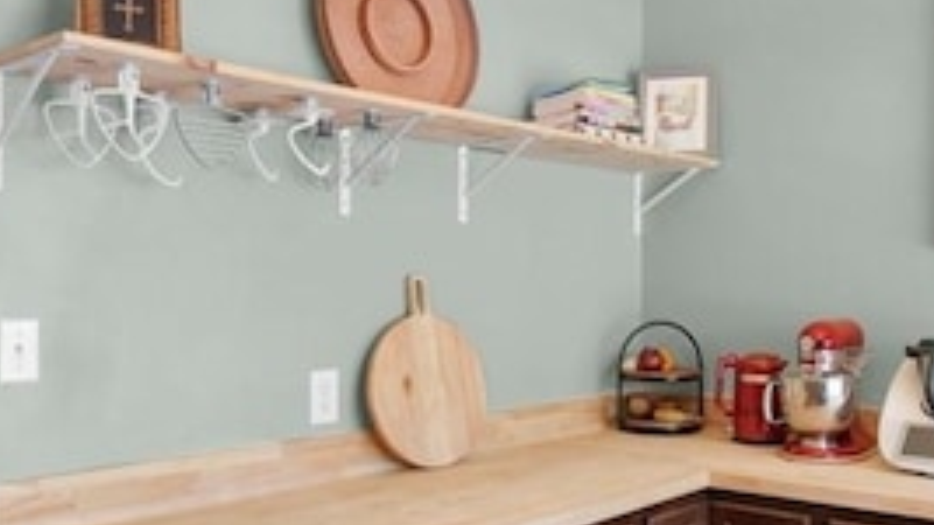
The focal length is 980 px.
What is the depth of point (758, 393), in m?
2.680
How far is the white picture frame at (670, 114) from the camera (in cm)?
299.4
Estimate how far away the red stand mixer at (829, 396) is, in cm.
248.0
